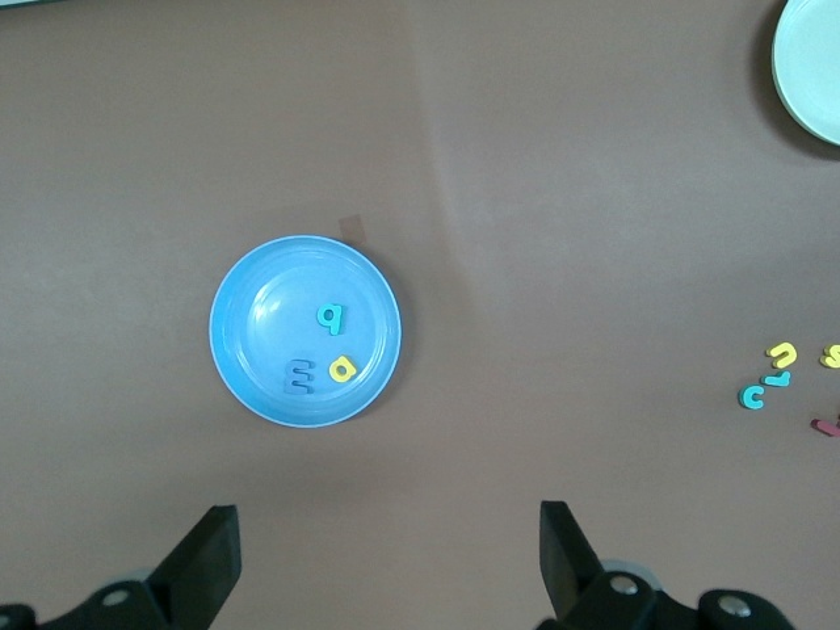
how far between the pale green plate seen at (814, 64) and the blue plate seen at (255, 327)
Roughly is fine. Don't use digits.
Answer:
Sixty-three centimetres.
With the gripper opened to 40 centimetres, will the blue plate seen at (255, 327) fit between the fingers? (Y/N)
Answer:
Y.
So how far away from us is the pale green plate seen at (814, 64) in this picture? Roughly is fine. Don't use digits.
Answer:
Fifty-one centimetres.
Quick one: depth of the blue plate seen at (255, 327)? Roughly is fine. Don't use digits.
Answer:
Fifty-four centimetres.
